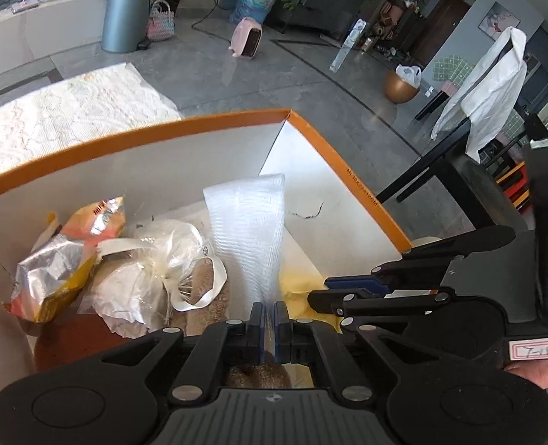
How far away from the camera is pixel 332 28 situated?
99.69 inches

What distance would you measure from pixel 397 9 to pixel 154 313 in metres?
4.773

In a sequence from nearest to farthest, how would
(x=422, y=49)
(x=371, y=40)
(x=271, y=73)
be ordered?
(x=271, y=73)
(x=371, y=40)
(x=422, y=49)

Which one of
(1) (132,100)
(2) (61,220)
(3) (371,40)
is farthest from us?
(3) (371,40)

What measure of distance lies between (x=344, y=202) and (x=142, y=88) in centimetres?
33.0

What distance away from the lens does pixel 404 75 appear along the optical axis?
5.864 feet

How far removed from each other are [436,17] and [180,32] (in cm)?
448.4

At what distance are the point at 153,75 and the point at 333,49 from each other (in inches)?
77.72

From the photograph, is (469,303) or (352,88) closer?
(469,303)

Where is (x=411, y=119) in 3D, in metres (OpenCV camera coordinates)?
(1.115, -0.849, 2.056)

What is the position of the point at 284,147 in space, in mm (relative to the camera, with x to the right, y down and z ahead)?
(11, -77, 288)

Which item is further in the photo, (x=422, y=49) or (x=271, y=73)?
(x=422, y=49)

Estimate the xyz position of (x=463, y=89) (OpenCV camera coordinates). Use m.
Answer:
(0.506, -0.367, 0.590)

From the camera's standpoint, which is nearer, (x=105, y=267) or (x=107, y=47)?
(x=105, y=267)

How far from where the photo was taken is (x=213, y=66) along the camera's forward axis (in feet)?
4.321

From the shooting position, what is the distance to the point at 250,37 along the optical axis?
136.2 centimetres

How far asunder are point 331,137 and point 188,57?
2.818 ft

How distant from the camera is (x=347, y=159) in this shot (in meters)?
1.258

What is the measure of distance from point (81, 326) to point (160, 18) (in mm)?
1643

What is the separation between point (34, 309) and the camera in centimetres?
11.1

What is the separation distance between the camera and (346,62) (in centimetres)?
226.2

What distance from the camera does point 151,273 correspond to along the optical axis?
155 mm

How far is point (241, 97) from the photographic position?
1.226m
